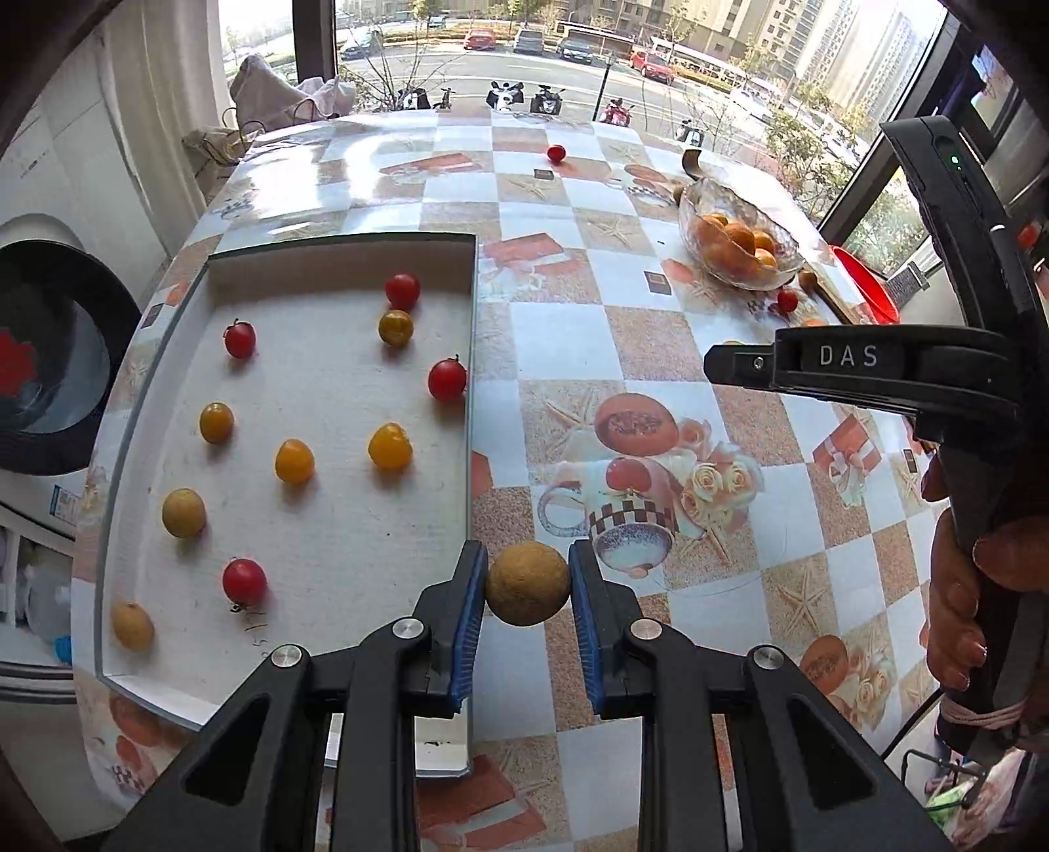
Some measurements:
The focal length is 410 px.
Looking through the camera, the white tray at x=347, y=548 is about 18 centimeters away.
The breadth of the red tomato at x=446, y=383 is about 2 centimeters.
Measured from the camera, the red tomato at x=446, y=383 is 21 centimeters away.
